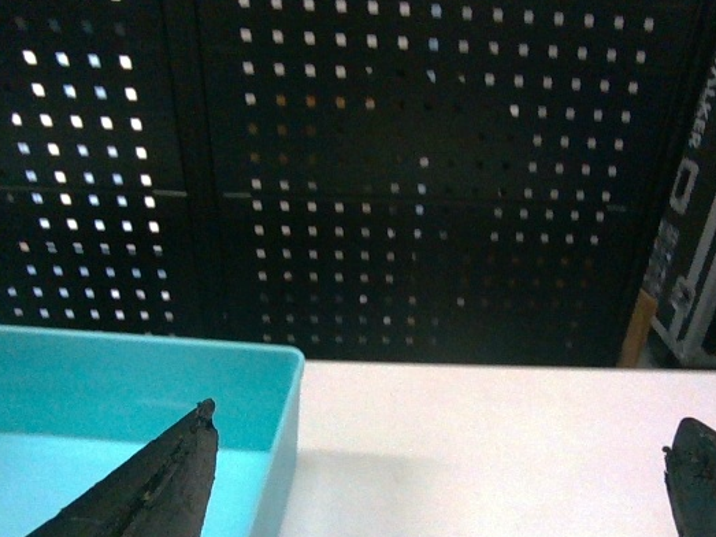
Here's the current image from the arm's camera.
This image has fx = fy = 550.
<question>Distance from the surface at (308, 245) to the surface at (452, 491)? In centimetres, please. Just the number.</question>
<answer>45.6</answer>
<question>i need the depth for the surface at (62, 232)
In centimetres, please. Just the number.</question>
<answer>79.0</answer>
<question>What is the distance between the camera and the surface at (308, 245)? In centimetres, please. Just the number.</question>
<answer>78.9</answer>
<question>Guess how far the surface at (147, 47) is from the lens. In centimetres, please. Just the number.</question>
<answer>67.5</answer>
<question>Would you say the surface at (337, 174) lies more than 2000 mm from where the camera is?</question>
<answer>no</answer>
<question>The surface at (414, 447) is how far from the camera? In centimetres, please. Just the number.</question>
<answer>44.4</answer>
